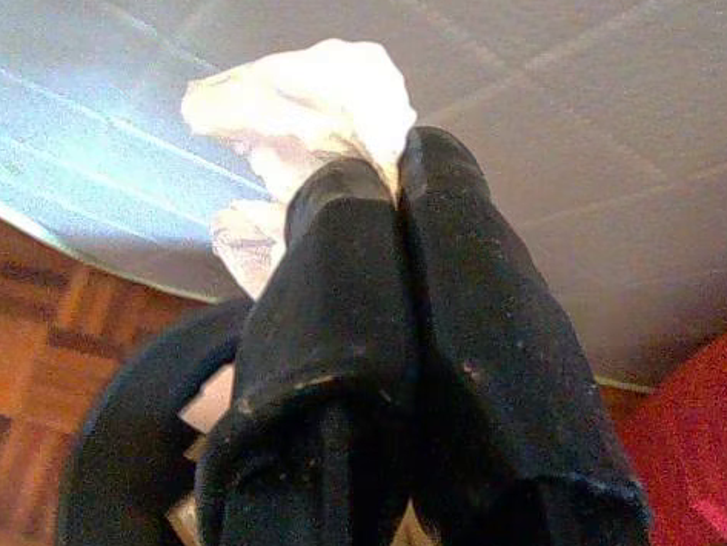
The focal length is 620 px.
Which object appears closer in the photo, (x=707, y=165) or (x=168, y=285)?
(x=707, y=165)

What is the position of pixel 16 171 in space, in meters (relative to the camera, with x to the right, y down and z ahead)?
(-0.264, -0.077, 0.473)

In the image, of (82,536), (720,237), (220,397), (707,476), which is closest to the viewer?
(720,237)

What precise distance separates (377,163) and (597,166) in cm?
20.8

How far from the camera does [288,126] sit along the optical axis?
0.325 ft

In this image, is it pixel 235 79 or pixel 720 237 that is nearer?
pixel 235 79

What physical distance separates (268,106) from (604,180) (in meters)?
0.218

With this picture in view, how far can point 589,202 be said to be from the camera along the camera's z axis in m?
0.302

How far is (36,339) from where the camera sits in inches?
32.92

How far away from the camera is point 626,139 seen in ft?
0.797

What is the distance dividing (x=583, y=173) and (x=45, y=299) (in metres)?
0.788

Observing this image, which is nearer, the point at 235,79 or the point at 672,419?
the point at 235,79

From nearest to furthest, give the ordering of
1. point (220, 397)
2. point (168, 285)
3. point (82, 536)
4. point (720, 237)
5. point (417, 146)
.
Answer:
1. point (417, 146)
2. point (720, 237)
3. point (82, 536)
4. point (220, 397)
5. point (168, 285)

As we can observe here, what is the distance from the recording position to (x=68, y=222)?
598 millimetres

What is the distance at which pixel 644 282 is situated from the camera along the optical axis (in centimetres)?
38.9

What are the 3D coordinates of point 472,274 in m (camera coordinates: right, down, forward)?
(0.011, 0.000, 0.061)

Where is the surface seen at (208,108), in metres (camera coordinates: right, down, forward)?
(-0.027, -0.029, 0.108)

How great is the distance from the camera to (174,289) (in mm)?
800

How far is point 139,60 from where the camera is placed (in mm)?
268

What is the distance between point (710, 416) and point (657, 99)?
22.5cm

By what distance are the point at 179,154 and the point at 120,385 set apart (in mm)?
205

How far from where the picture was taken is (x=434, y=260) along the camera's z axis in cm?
6.3

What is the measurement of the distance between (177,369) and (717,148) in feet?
1.401
